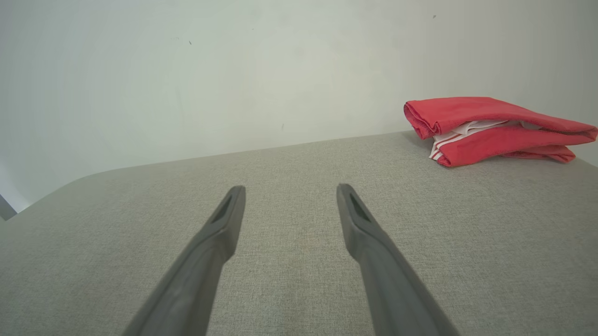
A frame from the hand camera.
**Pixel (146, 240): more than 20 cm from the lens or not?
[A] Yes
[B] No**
[A]

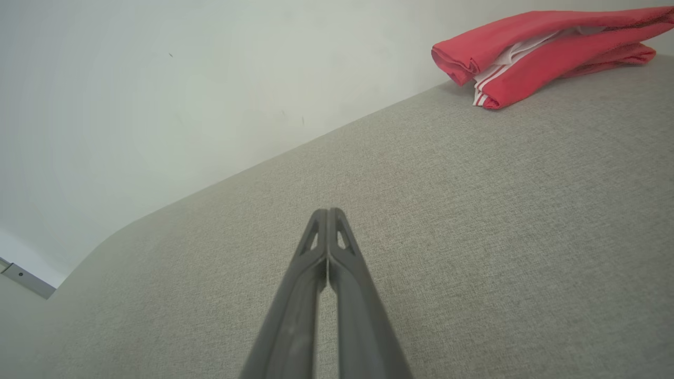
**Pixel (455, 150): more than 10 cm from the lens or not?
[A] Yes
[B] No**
[A]

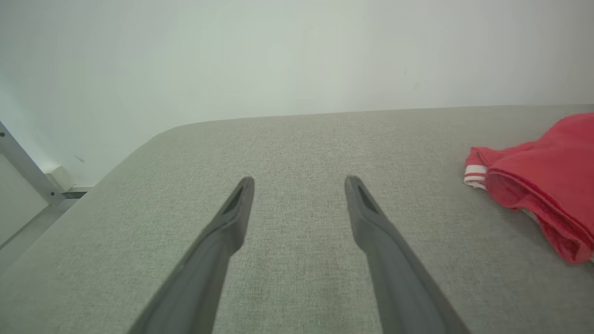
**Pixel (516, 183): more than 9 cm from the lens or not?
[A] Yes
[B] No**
[A]

